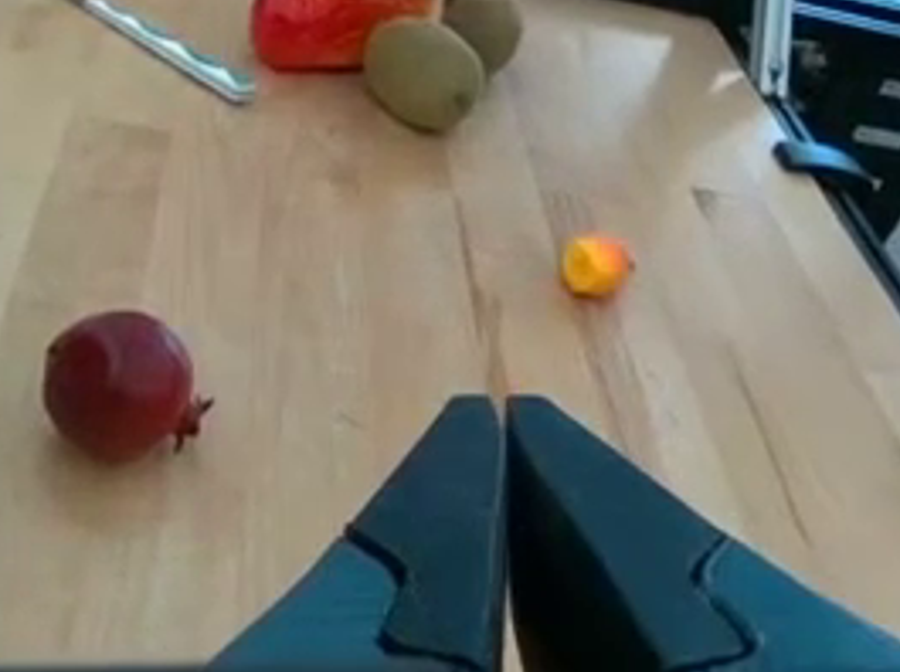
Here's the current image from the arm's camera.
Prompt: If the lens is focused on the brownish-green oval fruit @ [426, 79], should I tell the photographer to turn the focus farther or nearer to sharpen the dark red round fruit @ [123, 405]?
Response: Nearer.

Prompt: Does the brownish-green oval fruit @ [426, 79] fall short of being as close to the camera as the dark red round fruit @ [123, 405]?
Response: Yes.

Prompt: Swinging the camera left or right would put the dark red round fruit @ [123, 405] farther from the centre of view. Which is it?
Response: Right.

